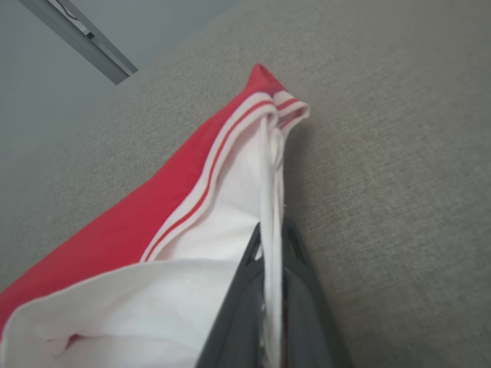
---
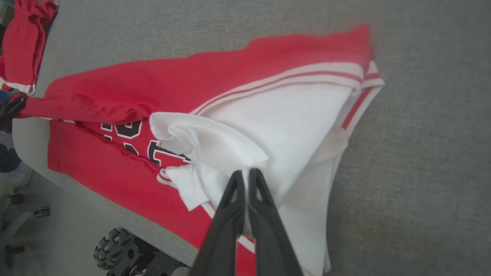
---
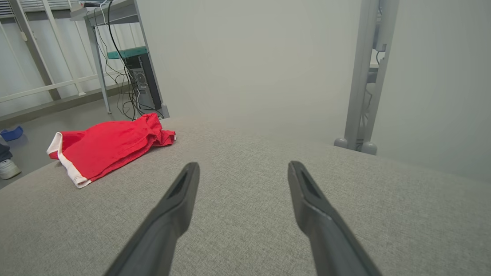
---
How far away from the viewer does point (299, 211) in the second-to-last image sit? ~12.1 centimeters
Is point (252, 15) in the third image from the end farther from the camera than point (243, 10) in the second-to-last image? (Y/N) Y
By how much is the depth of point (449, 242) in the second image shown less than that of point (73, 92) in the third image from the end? 56.3 centimeters
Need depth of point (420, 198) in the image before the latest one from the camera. ~11.2 centimeters
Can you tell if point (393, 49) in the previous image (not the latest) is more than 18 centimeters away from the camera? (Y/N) N
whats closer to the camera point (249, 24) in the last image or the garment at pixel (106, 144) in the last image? the garment at pixel (106, 144) in the last image
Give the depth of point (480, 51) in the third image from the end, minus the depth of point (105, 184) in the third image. -22.1 centimeters
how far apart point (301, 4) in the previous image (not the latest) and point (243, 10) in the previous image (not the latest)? ~4.9 centimeters
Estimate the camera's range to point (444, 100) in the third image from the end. ~10.5 centimeters
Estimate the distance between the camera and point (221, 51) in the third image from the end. ~22.1 centimeters
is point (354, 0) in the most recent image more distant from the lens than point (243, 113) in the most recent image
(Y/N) N
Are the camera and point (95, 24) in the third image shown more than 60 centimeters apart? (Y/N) Y
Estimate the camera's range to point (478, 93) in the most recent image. ~44.3 centimeters
